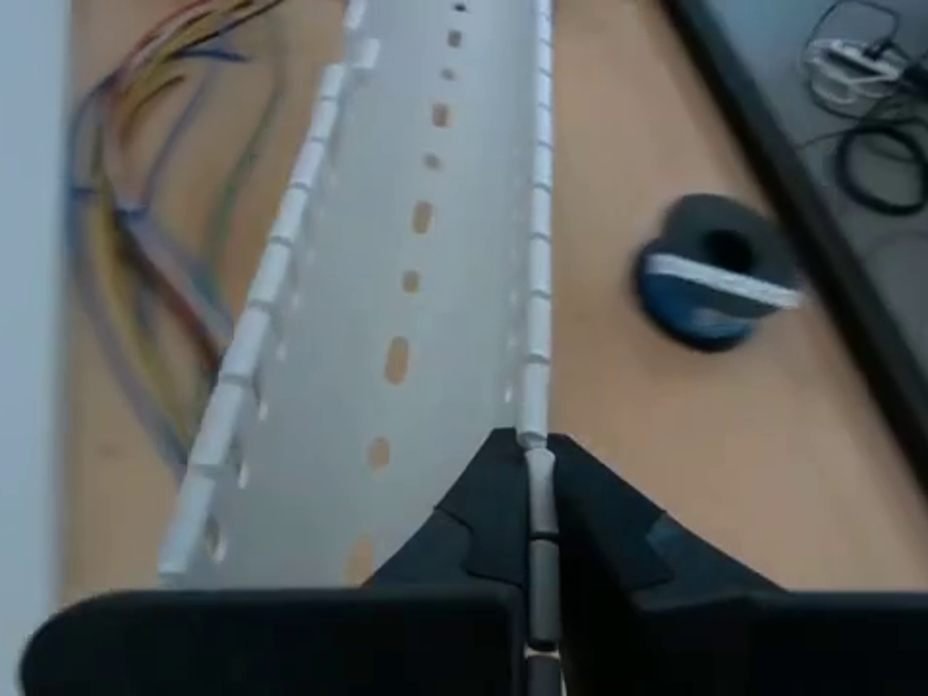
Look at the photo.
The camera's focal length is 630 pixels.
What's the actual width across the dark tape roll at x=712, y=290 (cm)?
7.4

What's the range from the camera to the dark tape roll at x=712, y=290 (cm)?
27.3

